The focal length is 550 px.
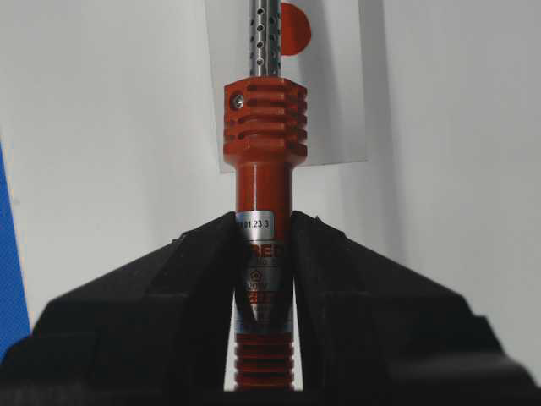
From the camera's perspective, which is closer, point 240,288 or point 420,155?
point 240,288

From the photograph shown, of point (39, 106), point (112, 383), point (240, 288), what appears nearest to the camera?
point (112, 383)

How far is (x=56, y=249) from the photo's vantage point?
0.715 feet

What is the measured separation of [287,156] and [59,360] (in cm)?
9.5

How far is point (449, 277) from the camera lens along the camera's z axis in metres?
0.22

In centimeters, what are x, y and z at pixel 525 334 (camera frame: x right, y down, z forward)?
(10.4, 5.0, 22.1)

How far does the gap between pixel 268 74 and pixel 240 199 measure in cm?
3.7

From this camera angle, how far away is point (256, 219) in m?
0.15

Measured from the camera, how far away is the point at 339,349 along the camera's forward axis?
7.2 centimetres

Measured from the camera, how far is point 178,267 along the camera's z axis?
0.10 m

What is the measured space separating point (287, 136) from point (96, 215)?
0.326 ft

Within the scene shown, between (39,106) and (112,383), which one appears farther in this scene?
(39,106)

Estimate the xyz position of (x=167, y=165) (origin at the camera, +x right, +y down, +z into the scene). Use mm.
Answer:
(-39, -18, 214)

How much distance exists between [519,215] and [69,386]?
0.20 metres

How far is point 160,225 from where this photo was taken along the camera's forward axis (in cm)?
21.6

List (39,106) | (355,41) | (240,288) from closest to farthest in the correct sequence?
(240,288)
(355,41)
(39,106)

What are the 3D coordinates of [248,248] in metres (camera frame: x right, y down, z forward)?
(-0.005, 0.010, 0.149)

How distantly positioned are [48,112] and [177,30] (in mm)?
59

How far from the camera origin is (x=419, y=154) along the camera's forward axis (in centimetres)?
21.3

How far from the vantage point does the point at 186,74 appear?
0.21 m

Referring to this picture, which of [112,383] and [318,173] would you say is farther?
[318,173]

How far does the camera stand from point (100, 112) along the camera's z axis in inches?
8.34

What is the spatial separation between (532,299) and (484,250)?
2.8 centimetres
